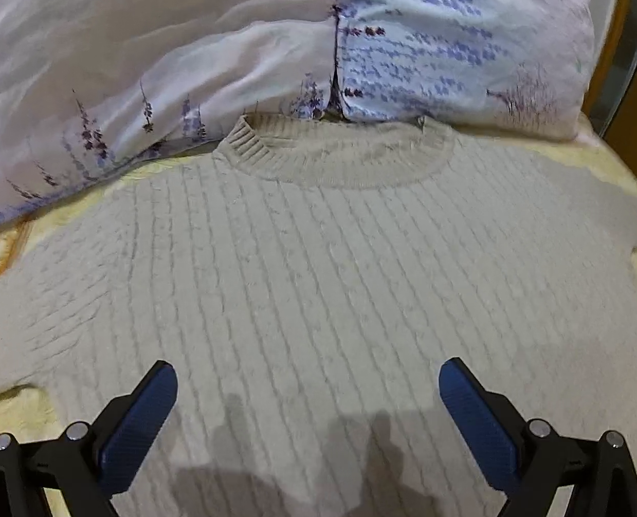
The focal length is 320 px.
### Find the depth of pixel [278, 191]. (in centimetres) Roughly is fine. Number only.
23

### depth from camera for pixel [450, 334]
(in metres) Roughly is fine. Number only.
0.17

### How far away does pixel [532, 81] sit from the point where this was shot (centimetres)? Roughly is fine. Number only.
26

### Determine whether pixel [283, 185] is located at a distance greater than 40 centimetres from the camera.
Nope

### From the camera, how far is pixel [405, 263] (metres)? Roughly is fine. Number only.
0.20

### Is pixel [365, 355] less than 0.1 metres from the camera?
Nope

